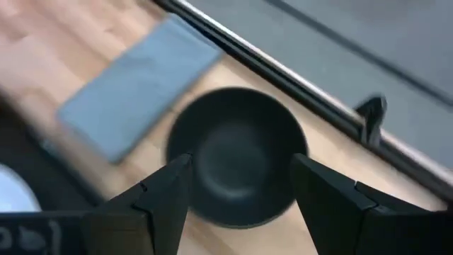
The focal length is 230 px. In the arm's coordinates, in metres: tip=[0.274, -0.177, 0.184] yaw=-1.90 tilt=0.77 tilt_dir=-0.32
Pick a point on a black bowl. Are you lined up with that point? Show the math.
Black bowl: pixel (237, 166)
Where the gripper would land if it went straight down: (235, 202)
Gap right in the image ≈ 0.003 m
Gap up in the image ≈ 0.043 m
Image right, in the arm's axes = (cos(yaw), sin(yaw)) = (cos(-1.90), sin(-1.90)) = (-0.323, -0.946)
Image up, in the arm's axes = (-sin(yaw), cos(yaw)) = (0.946, -0.323)
Move = gap right * image right + gap up * image up = 0.003 * (-0.323, -0.946) + 0.043 * (0.946, -0.323) = (0.040, -0.017) m
Goal = tip + move = (0.274, -0.177) + (0.040, -0.017) = (0.314, -0.194) m
Length of the move = sqrt(0.040^2 + (-0.017)^2) = 0.043 m
Lined up (within 0.02 m)? 0.043 >= 0.02, so no
